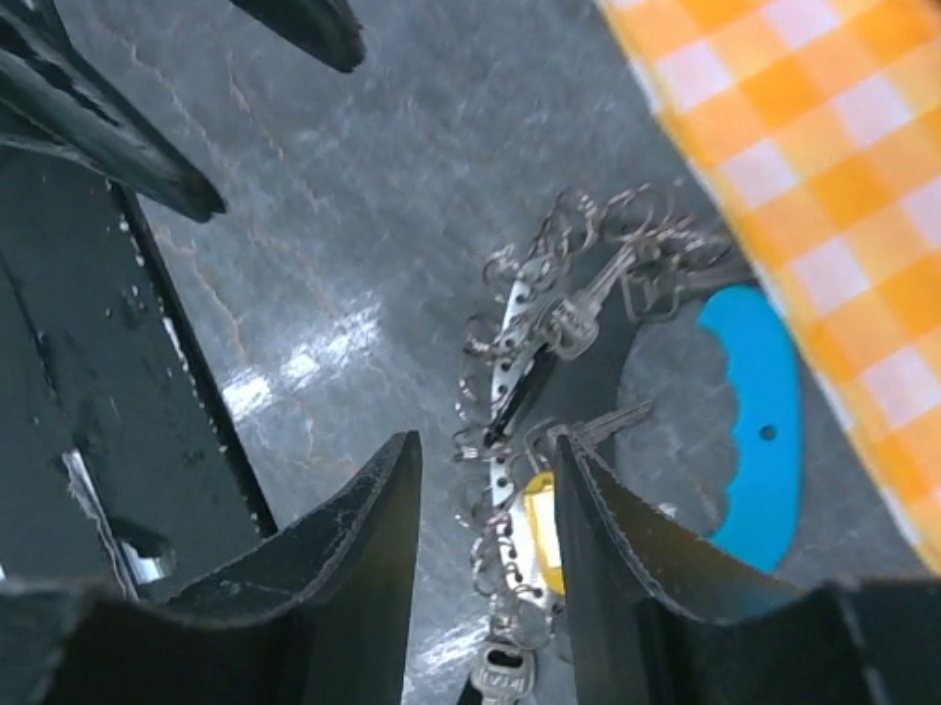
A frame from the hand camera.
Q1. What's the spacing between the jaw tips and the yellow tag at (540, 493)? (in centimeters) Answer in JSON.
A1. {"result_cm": 15.0}

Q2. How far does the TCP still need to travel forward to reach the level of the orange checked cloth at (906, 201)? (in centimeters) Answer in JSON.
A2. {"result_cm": 14.8}

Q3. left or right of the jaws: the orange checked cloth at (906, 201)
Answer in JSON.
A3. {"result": "right"}

